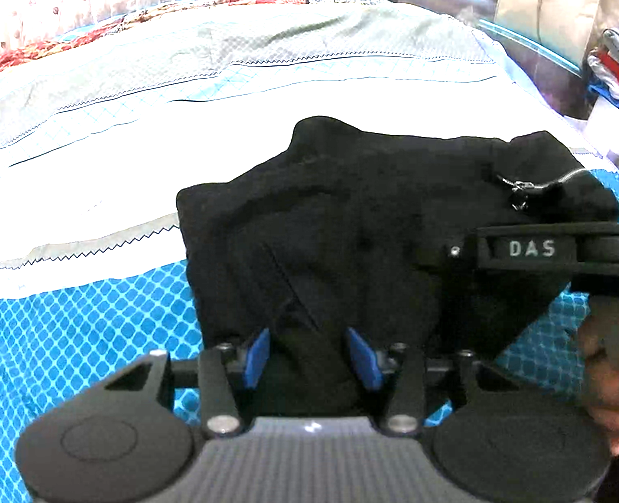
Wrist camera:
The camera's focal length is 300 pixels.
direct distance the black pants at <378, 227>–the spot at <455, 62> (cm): 62.4
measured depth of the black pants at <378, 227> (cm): 17.1
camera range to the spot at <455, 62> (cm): 53.3
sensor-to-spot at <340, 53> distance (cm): 49.5
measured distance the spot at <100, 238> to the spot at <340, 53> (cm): 51.9
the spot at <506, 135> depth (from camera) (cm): 35.5
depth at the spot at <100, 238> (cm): 22.9
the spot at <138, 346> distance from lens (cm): 16.6
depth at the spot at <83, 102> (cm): 38.6
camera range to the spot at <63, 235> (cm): 22.7
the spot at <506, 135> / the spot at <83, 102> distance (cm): 70.8
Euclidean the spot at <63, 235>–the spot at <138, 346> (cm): 16.6
